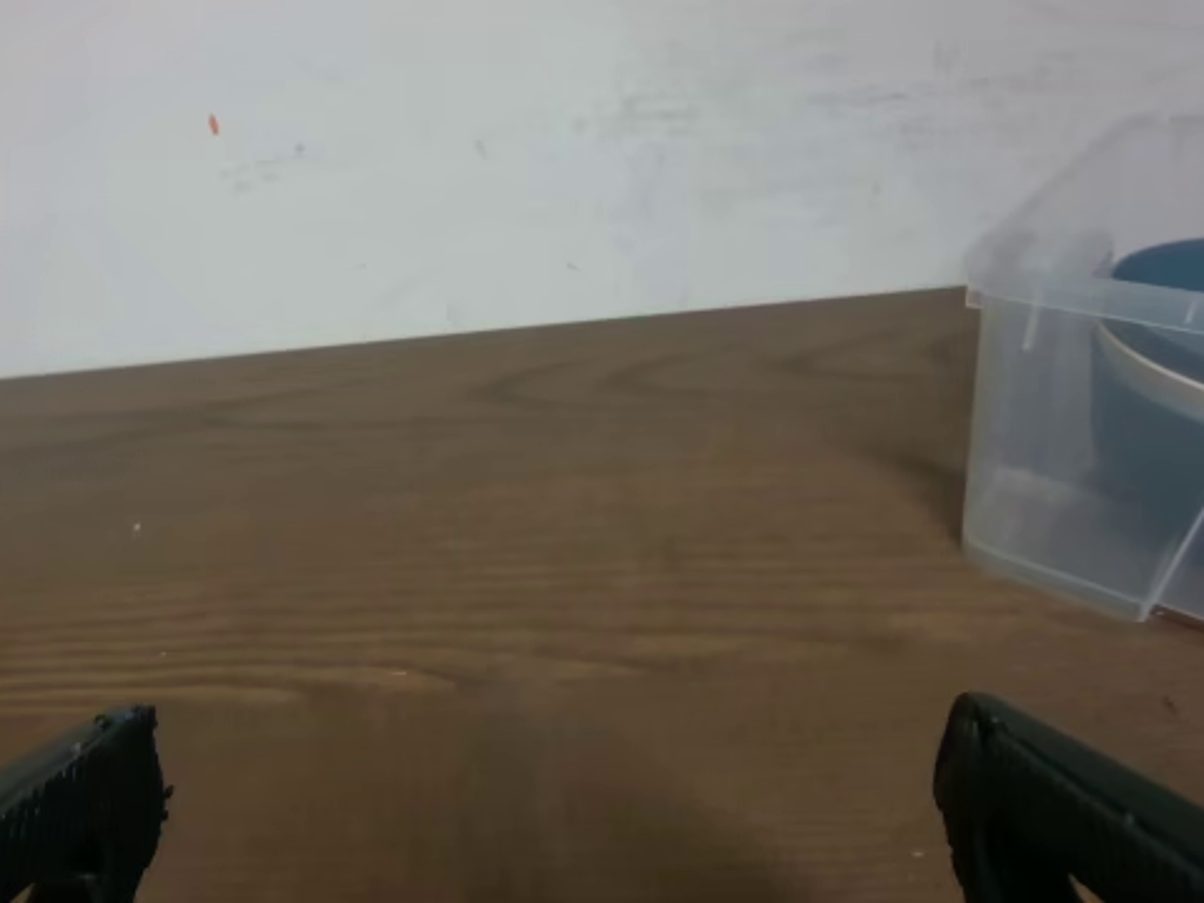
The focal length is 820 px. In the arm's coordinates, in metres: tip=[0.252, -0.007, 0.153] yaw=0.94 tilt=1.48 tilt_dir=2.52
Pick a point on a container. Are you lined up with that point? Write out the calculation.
Container: pixel (1175, 500)
Going straight down, the gripper lands: below the picture
Error right in the picture ≈ 0.222 m
Error up in the picture ≈ 0.172 m
Picture right, in the arm's axes = (cos(yaw), sin(yaw)) = (cos(0.94), sin(0.94)) = (0.590, 0.808)
Picture up, in the arm's axes = (-sin(yaw), cos(yaw)) = (-0.808, 0.590)
Move = error right · picture right + error up · picture up = 0.222 · (0.590, 0.808) + 0.172 · (-0.808, 0.590) = (-0.008, 0.281) m
Target = tip + move = (0.252, -0.007) + (-0.008, 0.281) = (0.244, 0.274) m
Length of the move = √((-0.008)² + 0.281²) = 0.281 m
Lined up (within 0.02 m)? 0.281 ≥ 0.02, so no
